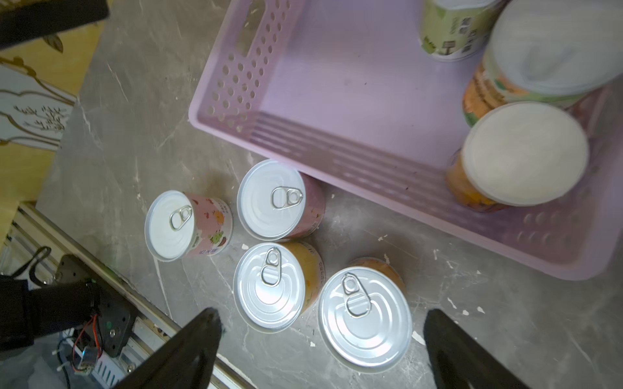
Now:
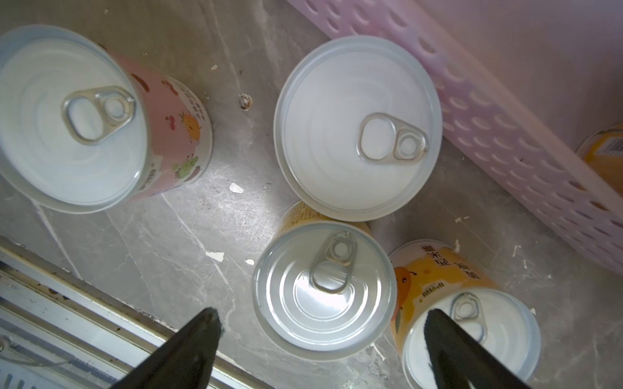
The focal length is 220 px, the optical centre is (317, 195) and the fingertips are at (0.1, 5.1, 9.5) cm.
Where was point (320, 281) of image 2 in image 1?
[266, 279]
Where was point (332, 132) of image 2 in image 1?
[261, 201]
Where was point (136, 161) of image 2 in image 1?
[191, 234]
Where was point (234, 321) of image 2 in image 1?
[249, 343]
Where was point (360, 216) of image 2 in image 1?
[279, 237]
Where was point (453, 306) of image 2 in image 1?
[343, 283]
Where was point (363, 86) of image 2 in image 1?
[270, 178]
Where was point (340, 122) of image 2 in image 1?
[263, 195]
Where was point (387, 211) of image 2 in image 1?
[292, 231]
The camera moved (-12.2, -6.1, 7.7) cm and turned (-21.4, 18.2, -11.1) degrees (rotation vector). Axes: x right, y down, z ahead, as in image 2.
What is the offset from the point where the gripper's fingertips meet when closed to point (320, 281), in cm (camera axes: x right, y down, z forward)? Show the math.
Same point in image 1: (266, 279)
Lens distortion: small
With the camera's turn undone = (266, 279) rotated by (21.4, -18.2, 11.1) degrees = (180, 179)
Parallax in x = 180 - 320 = -140 px
Pixels from centre = 180 - 317 = -137 px
Depth = (focal length * move right - pixels from centre * move ahead) / parallax = (220 * (-12.2) - (-137) * 7.7) / (-140) = (-2684 - (-1054.9)) / (-140) = -1629.1 / (-140) = 11.6 cm
Right of the camera ≈ 0.1 cm
Down from the camera ≈ 4.3 cm
Offset = (right, down, depth) - fingertips = (0.1, 4.3, 11.6) - (0.1, 5.1, 9.5) = (0.0, -0.8, 2.1) cm
Would the fingertips close on that exact spot? no
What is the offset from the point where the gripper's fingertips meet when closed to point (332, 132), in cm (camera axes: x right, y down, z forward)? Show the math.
Same point in image 1: (261, 201)
Lens distortion: small
With the camera's turn undone = (261, 201) rotated by (21.4, -18.2, 11.1) degrees = (177, 87)
Parallax in x = 177 - 332 = -155 px
Pixels from centre = 177 - 317 = -140 px
Depth = (focal length * move right - pixels from centre * move ahead) / parallax = (220 * (-12.2) - (-140) * 7.7) / (-155) = (-2684 - (-1078)) / (-155) = -1606 / (-155) = 10.4 cm
Right of the camera ≈ 0.7 cm
Down from the camera ≈ -2.7 cm
Offset = (right, down, depth) - fingertips = (0.7, -2.7, 10.4) - (0.1, 5.1, 9.5) = (0.6, -7.8, 0.9) cm
Would the fingertips close on that exact spot? no
